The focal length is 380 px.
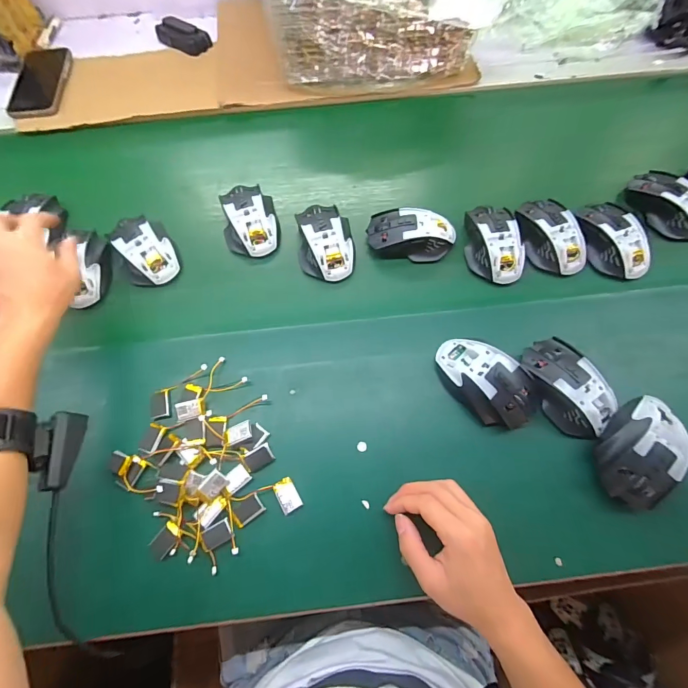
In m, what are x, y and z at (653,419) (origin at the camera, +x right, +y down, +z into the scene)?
(0.312, 0.076, 0.388)

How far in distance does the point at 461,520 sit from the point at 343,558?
12.5 centimetres

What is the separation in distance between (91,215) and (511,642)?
827 millimetres

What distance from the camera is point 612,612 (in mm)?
924

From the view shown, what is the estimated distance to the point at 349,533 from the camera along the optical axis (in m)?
0.39

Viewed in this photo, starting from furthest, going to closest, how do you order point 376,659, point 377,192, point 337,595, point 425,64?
point 425,64
point 377,192
point 376,659
point 337,595

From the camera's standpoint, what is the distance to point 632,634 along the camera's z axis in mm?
896

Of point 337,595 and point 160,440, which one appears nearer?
point 337,595

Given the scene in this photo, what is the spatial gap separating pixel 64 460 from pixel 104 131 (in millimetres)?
552

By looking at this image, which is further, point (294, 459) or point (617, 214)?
point (617, 214)

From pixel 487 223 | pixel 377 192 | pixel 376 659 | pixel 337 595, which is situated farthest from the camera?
pixel 377 192

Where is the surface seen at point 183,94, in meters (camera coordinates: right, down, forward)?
(-0.270, -0.418, 0.645)

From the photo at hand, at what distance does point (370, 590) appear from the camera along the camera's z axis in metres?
0.37

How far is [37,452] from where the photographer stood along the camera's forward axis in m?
0.34

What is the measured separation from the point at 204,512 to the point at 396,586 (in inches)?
7.94

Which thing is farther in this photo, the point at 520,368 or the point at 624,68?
the point at 624,68

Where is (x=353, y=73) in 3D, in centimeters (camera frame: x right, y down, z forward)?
(1.4, -42.5, 60.6)

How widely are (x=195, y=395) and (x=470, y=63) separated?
26.94 inches

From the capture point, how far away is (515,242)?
0.49 metres

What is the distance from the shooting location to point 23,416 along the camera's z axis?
32.5cm

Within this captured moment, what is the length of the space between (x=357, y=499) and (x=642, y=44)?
0.92 meters

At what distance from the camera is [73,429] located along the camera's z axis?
37.0 cm

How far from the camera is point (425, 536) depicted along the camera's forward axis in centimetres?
35.6
